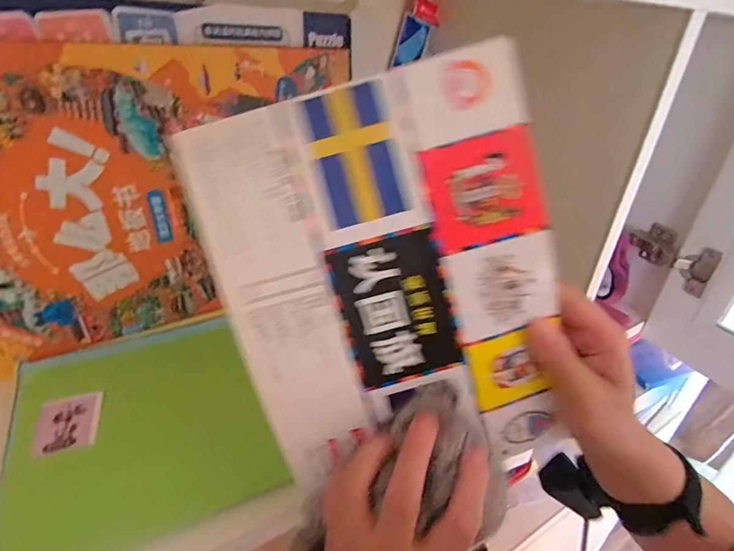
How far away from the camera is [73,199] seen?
398mm

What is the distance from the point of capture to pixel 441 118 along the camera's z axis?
0.223m

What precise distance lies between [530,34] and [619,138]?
0.433ft

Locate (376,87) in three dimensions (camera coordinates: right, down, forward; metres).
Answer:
(0.006, -0.097, 0.221)

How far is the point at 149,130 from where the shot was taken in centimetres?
40.0

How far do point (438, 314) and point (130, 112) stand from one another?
1.071 ft

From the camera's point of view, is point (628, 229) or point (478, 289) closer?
point (478, 289)

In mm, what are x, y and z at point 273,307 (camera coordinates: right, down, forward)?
(-52, 18, 245)

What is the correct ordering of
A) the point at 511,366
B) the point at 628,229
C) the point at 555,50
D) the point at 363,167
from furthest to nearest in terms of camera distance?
the point at 628,229, the point at 555,50, the point at 511,366, the point at 363,167

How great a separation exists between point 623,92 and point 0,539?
548 millimetres

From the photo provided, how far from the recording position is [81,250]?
0.422m

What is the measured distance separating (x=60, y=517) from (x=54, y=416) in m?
0.092

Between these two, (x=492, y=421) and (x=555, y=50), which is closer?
(x=492, y=421)

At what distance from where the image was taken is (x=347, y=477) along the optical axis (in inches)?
9.32

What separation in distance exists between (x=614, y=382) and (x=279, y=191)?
0.225 m

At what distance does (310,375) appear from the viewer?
0.257 metres

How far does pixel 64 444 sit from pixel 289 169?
310 mm

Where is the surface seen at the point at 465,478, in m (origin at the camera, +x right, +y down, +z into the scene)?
(0.053, 0.109, 0.225)

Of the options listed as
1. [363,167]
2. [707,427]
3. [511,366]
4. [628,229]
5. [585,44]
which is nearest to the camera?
[363,167]

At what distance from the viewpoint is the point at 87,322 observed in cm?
45.8

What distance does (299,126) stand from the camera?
230 mm

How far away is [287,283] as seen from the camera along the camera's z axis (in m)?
0.242
